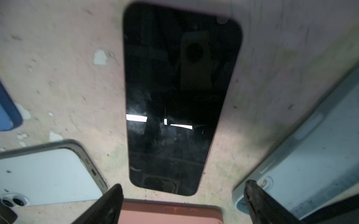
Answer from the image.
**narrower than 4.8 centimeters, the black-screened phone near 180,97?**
nope

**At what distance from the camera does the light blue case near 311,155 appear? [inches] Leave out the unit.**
4.4

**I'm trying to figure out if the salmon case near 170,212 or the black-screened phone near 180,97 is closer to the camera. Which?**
black-screened phone

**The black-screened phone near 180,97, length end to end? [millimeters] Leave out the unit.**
153

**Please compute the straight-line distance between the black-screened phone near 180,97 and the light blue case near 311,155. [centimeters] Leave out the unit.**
12.3

